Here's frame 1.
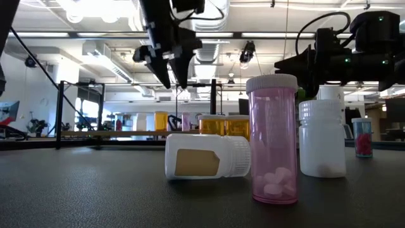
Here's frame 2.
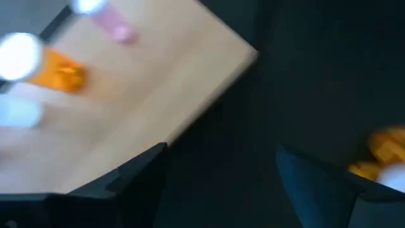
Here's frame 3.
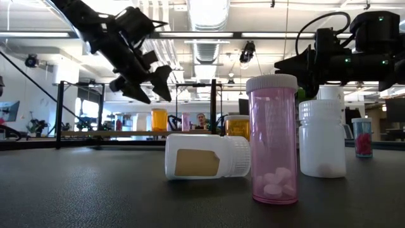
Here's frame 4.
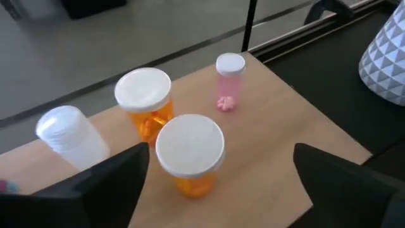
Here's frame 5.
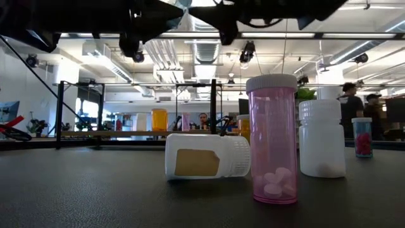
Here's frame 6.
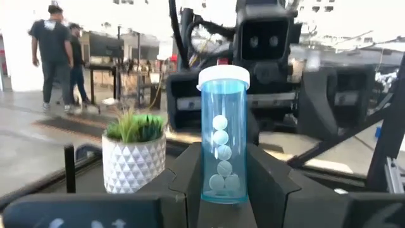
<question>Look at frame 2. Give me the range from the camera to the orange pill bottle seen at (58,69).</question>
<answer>20.2 centimetres from the camera.</answer>
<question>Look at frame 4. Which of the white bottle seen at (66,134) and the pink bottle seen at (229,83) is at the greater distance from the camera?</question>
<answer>That's the pink bottle.</answer>
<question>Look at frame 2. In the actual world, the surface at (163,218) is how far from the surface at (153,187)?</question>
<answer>20.3 centimetres or so.</answer>
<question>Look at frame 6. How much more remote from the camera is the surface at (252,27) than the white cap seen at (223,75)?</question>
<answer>The surface at (252,27) sits 9.8 centimetres further back.</answer>
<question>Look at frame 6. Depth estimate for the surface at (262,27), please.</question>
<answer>Its depth is about 19.3 centimetres.</answer>
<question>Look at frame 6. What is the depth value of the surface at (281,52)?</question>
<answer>19.8 centimetres, roughly.</answer>
